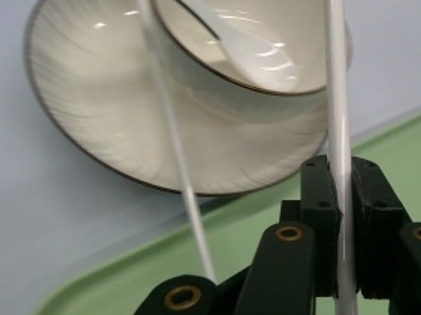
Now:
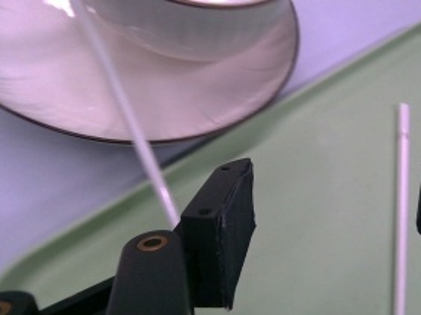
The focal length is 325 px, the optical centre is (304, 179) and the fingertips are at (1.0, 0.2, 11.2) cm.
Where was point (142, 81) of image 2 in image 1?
[192, 129]
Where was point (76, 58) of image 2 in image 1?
[141, 103]
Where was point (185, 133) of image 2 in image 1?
[223, 185]
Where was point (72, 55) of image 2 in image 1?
[138, 100]
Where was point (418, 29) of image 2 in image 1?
out of view
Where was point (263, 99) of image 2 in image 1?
[295, 163]
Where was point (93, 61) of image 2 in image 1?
[156, 107]
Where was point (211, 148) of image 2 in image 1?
[242, 202]
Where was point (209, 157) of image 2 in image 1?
[239, 210]
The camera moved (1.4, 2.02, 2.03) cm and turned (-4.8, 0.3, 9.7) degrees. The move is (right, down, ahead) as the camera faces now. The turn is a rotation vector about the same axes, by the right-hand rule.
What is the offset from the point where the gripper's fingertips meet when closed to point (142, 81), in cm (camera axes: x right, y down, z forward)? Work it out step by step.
In image 1: (192, 129)
Lens distortion: small
Corrected for the turn = (192, 129) rotated by (4.8, -0.3, -9.7) degrees = (179, 121)
Parallax in y = 121 - 81 = 40 px
Pixels from centre = 121 - 179 = -58 px
Depth = (focal length × move down - pixels from centre × move ahead) / parallax = (325 × 2.02 - (-58) × 2.03) / 40 = (656.5 - (-117.74)) / 40 = 774.24 / 40 = 19.4 cm
Right of the camera = (x - centre x) × depth / focal length = (142 - 304) × 19.4 / 325 = -9.7 cm
Down from the camera = (y - centre y) × depth / focal length = (81 - 179) × 19.4 / 325 = -5.8 cm
Offset = (right, down, depth) - fingertips = (-9.7, -5.8, 19.4) - (1.0, 0.2, 11.2) = (-10.7, -6.0, 8.2) cm
If I closed now, would that point be between the fingertips? no
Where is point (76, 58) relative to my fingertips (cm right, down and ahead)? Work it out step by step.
In image 1: (141, 103)
Lens distortion: small
Corrected for the turn = (141, 103) rotated by (4.8, -0.3, -9.7) degrees = (123, 103)
Parallax in x = 123 - 76 = 47 px
Pixels from centre = 123 - 304 = -181 px
Depth = (focal length × move right - pixels from centre × move ahead) / parallax = (325 × 1.4 - (-181) × 2.03) / 47 = (455 - (-367.43)) / 47 = 822.43 / 47 = 17.5 cm
Right of the camera = (x - centre x) × depth / focal length = (76 - 304) × 17.5 / 325 = -12.3 cm
Down from the camera = (y - centre y) × depth / focal length = (58 - 179) × 17.5 / 325 = -6.5 cm
Offset = (right, down, depth) - fingertips = (-12.3, -6.5, 17.5) - (1.0, 0.2, 11.2) = (-13.3, -6.7, 6.3) cm
If I closed now, would that point be between the fingertips? no
